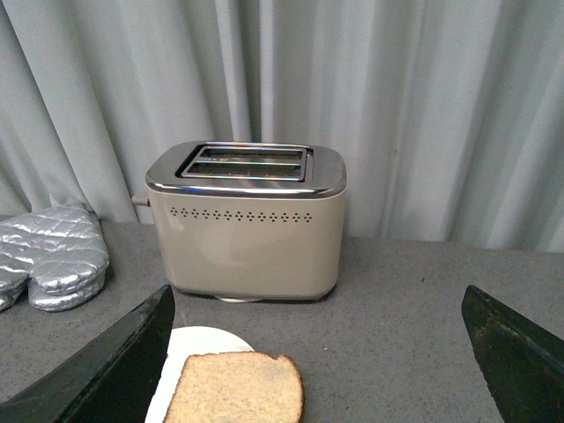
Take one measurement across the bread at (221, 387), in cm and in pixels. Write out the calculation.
Real size: about 13.1 cm
Edges: (176, 387), (302, 387)
Size in pixels = 302 - 176 = 126 px
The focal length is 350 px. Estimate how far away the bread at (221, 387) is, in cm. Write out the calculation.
Depth = focal length * real size / size in pixels = 350 * 13.1 / 126 = 36.4 cm
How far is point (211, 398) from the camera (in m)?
0.345
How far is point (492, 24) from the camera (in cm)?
44.0
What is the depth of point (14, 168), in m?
0.654
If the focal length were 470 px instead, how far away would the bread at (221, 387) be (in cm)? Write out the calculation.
Depth = focal length * real size / size in pixels = 470 * 13.1 / 126 = 48.9 cm
